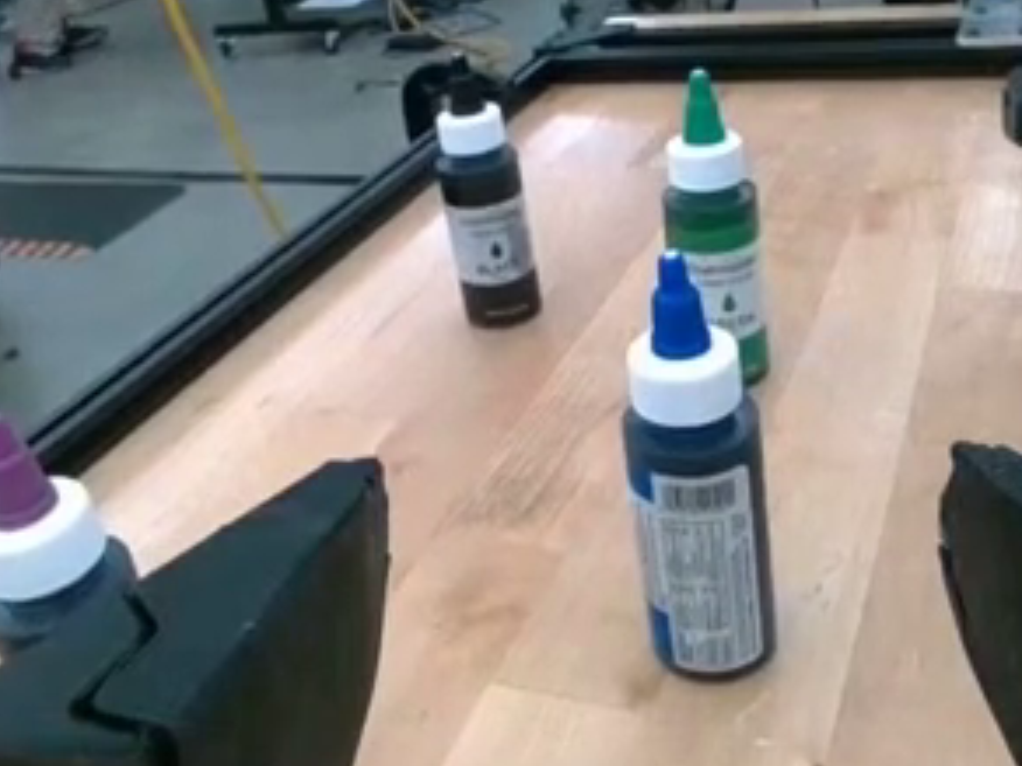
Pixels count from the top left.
Which side edge, left or right, would the purple-tipped bottle seen at [47, 561] leave the frame through if it took the longest horizontal path out?
Right.
Treating the picture as a map oriented with south at the top, which is further south: the purple-tipped bottle seen at [47, 561] or the blue bottle seen at [694, 421]?
The blue bottle.
Putting the blue bottle seen at [694, 421] and the purple-tipped bottle seen at [47, 561] in a lunchbox without changing their sideways order in the image, on which side does the purple-tipped bottle seen at [47, 561] end up: left or right?
Left.
To push the blue bottle seen at [694, 421] out of the shot without it ever being centred, should the camera turn left or right?
Left.
